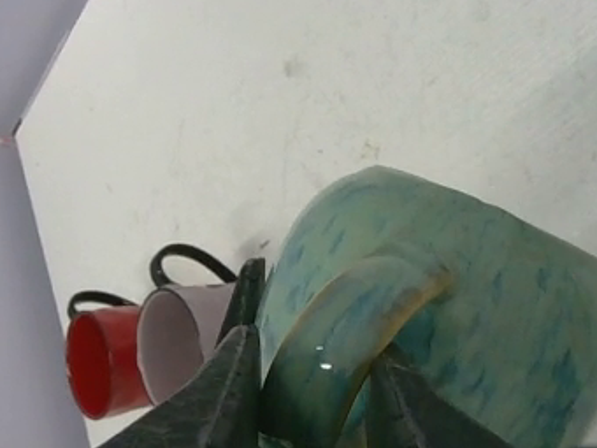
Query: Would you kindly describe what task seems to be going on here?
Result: The gripper seems to be grasping a speckled green mug by its handle.
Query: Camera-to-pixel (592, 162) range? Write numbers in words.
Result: Thirty-two centimetres
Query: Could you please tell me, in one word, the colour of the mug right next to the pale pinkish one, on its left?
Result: Red
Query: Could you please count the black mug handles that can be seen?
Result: There are two black mug handles.
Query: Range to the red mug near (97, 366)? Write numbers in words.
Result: Fifty-nine centimetres
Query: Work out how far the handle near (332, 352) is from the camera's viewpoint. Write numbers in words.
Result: Thirteen centimetres
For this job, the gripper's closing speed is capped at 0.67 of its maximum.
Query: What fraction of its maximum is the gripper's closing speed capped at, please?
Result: 0.67 of its maximum
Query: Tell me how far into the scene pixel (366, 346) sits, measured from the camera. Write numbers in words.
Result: Thirteen centimetres
